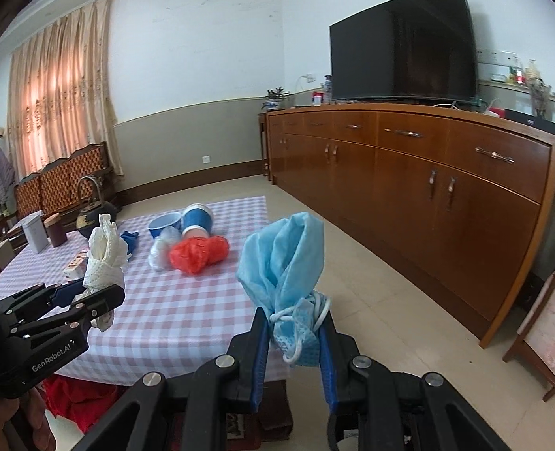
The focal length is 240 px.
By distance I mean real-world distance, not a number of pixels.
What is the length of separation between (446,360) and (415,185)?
0.669 metres

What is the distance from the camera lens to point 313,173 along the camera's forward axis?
5.435 ft

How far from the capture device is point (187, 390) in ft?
0.199

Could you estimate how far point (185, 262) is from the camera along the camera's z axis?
364 mm

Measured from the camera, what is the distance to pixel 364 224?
1232 millimetres

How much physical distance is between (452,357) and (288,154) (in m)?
1.841

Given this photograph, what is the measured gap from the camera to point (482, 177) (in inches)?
21.63

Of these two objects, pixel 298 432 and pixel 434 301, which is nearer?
pixel 298 432

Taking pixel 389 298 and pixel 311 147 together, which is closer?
pixel 389 298

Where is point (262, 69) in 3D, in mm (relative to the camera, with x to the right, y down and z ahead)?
(-199, -1887, 2480)

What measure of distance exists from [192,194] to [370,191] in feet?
6.449

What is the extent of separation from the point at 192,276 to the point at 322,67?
2.238 metres

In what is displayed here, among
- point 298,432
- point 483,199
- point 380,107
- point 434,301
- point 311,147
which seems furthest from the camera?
point 311,147

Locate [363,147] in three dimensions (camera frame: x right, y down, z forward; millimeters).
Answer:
(415, -390, 1100)

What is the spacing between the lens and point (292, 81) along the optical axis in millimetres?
2448

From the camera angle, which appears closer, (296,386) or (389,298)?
(296,386)

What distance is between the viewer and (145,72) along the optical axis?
6.711ft

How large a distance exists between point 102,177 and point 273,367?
2.649 metres

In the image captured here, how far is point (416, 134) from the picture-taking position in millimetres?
776

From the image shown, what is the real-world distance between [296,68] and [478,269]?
102.23 inches

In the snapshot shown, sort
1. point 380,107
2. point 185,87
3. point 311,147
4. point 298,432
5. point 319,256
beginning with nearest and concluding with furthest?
point 319,256 < point 298,432 < point 380,107 < point 311,147 < point 185,87

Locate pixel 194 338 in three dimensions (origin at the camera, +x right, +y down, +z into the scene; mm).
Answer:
(-104, 134, 260)

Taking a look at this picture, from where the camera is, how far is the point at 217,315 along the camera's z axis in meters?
0.295
